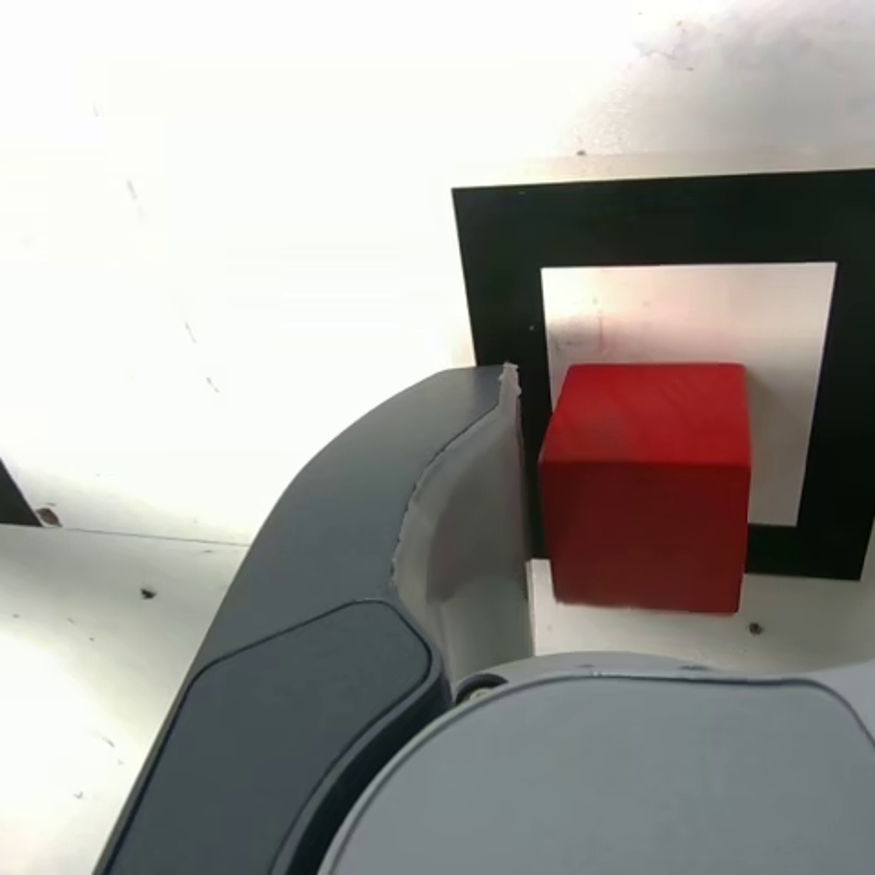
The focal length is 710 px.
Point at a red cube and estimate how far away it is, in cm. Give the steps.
Position in the image: (646, 447)
Endpoints: (542, 489), (748, 489)
Size in pixels = 748 − 542 = 206 px
True size ≈ 3.8 cm
Depth = focal length × true size / size in pixels = 710 × 3.8 / 206 = 13.1 cm
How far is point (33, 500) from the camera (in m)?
0.243
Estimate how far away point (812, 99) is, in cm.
12.9
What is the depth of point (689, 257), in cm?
15.0
